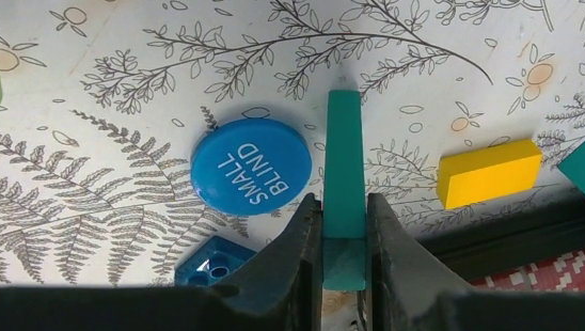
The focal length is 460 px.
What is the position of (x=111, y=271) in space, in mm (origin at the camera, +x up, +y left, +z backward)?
(-49, 83, -229)

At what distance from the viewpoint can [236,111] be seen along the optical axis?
18.1 cm

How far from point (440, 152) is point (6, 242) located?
0.192m

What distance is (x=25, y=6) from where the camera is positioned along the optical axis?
144 mm

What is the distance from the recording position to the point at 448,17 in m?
0.169

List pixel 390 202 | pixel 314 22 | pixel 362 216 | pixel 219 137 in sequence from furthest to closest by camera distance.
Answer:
pixel 390 202 → pixel 219 137 → pixel 314 22 → pixel 362 216

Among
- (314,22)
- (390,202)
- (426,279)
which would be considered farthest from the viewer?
(390,202)

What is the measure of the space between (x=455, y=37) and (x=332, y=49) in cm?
5.1

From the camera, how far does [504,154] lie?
21.7 cm

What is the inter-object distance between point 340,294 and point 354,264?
0.160 meters

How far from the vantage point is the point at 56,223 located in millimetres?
203

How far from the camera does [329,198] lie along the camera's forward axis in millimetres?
139

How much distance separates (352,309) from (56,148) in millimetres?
196

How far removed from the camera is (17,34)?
14.9cm

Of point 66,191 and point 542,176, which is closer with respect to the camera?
point 66,191

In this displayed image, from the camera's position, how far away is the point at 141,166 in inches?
7.50

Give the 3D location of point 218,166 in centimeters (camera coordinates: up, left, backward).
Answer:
(0.0, 2.9, -19.0)

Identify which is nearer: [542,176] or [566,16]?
[566,16]

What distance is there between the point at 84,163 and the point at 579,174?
242 mm

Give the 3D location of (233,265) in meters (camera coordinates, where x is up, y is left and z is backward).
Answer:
(-0.047, 0.027, -0.228)

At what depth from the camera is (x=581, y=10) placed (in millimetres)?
177

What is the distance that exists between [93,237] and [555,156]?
0.232 m
